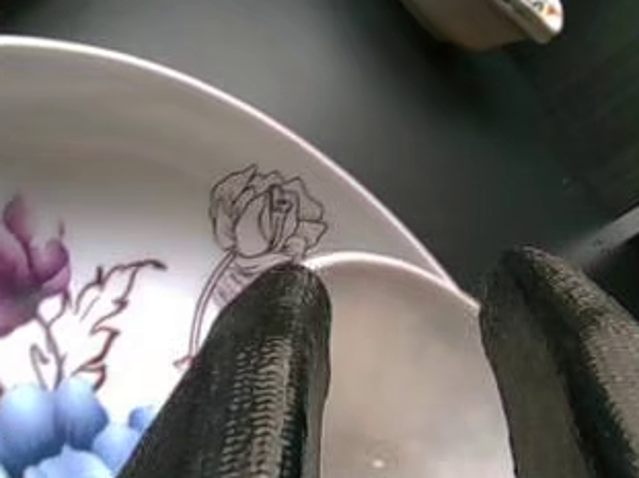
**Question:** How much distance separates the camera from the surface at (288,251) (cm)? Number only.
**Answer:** 22

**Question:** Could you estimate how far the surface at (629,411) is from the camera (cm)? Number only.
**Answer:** 7

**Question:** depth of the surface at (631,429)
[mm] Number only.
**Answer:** 64

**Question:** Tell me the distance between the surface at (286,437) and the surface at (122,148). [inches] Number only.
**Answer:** 5

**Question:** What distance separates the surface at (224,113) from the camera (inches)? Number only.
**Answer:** 8

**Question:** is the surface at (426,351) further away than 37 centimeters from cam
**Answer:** no

